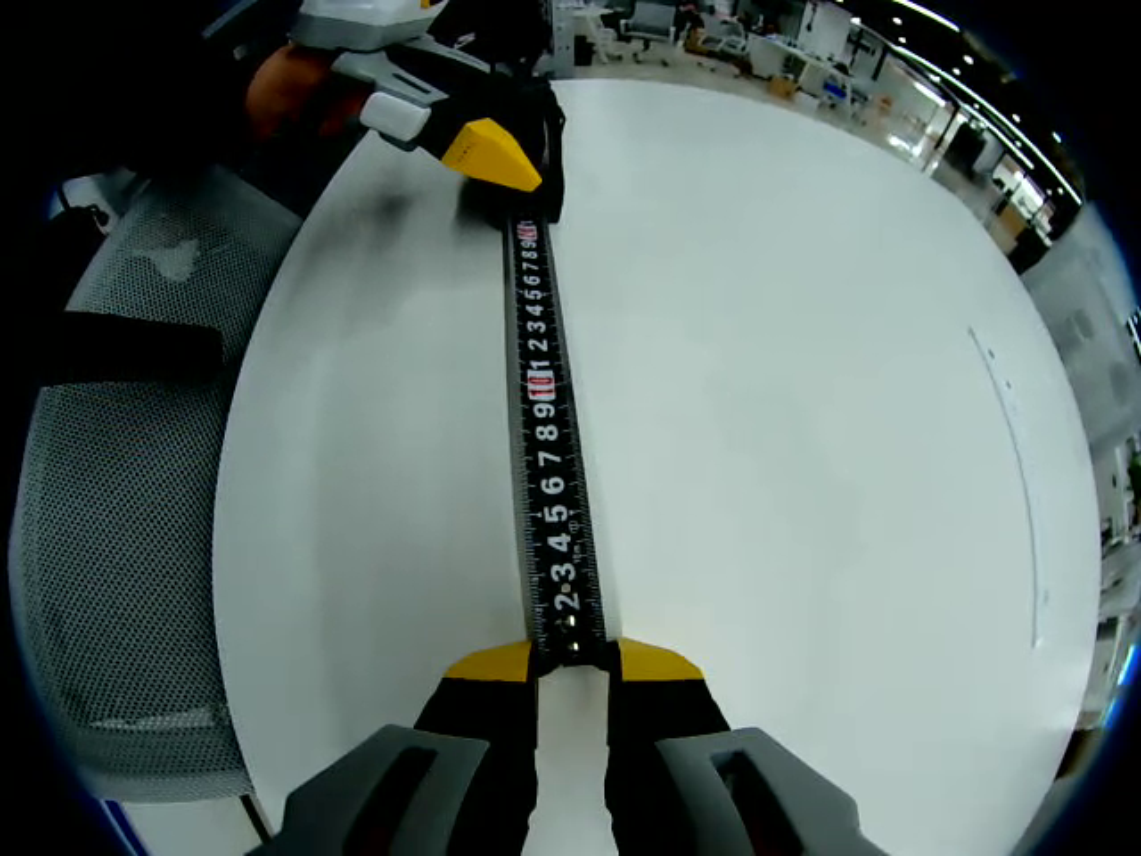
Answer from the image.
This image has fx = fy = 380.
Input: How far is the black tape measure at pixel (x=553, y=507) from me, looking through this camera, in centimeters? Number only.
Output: 12.2
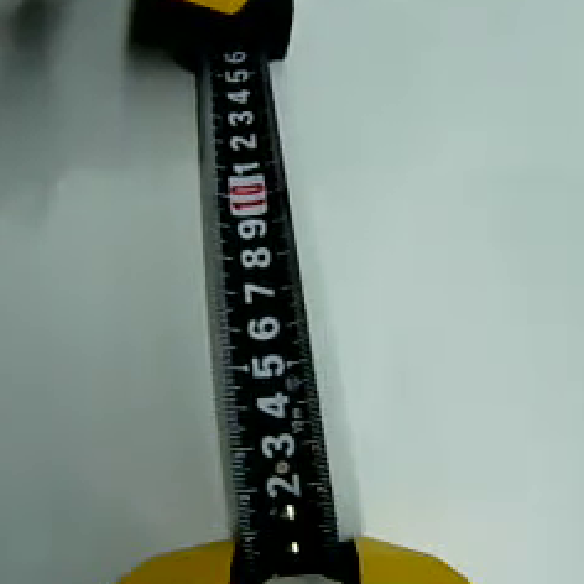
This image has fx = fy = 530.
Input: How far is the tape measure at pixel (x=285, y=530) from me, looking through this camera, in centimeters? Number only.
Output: 10.8
